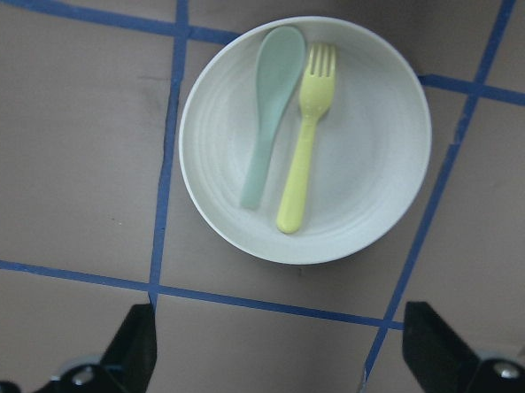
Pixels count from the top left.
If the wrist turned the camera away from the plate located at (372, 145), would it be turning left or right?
Left
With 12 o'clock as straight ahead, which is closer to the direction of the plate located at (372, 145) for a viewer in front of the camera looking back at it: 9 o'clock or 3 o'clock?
9 o'clock
